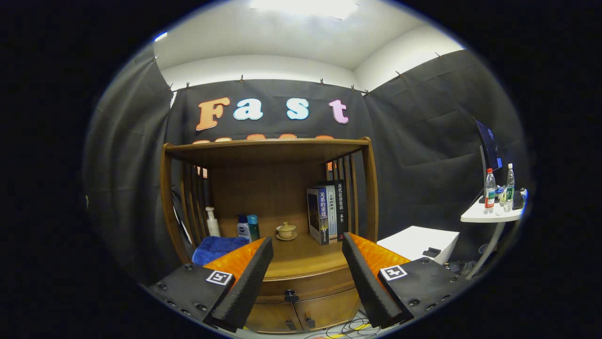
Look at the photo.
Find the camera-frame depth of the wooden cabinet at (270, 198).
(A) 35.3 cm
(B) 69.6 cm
(B) 69.6 cm
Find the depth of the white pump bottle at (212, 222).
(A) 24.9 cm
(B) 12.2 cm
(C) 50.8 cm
(C) 50.8 cm
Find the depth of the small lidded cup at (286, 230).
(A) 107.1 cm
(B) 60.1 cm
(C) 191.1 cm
(B) 60.1 cm
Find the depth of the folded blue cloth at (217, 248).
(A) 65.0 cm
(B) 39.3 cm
(B) 39.3 cm
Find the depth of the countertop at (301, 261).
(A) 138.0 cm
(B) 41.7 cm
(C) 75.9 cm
(B) 41.7 cm
